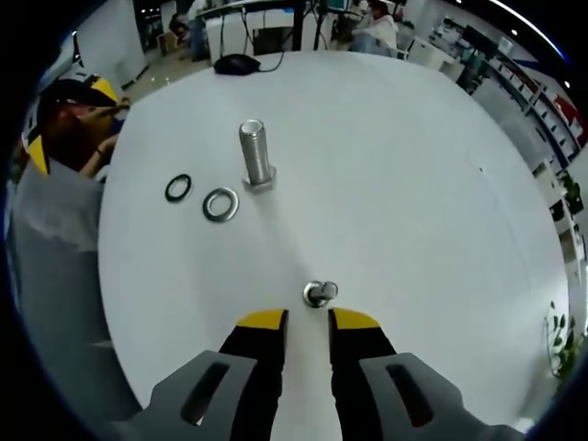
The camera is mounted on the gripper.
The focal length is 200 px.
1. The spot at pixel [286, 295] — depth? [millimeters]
Roughly 143 mm from the viewpoint.
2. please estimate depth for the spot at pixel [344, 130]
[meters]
Roughly 0.223 m.
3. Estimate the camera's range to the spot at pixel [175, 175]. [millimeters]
About 183 mm.
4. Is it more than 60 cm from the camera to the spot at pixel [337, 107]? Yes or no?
no
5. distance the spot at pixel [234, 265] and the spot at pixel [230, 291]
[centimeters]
About 2.2 cm, straight-line.
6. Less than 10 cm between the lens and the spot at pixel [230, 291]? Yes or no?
no
